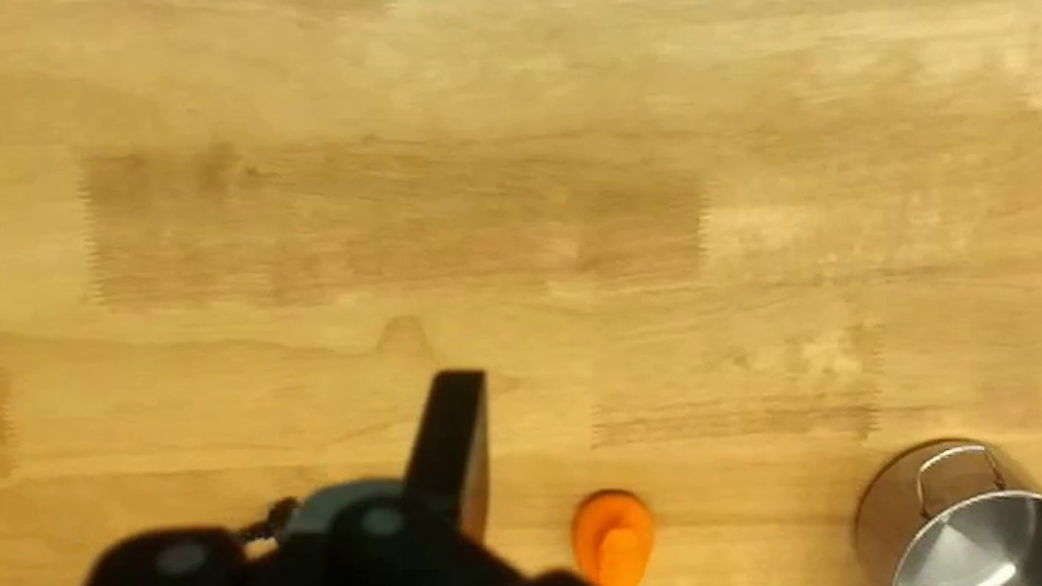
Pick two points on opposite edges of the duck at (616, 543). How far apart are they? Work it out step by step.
Actual size ≈ 4.0 cm
Edges: (571, 528), (652, 555)
Apparent size = √((652 − 571)² + (555 − 528)²) = 85 px
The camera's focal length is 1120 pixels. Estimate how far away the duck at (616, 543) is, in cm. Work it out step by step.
Distance = focal length × actual size / apparent size = 1120 × 4.0 / 85 = 52.7 cm
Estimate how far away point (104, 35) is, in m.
0.477
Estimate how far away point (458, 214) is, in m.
0.500
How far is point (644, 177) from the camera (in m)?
0.498
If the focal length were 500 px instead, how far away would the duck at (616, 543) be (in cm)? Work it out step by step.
Distance = focal length × actual size / apparent size = 500 × 4.0 / 85 = 23.5 cm
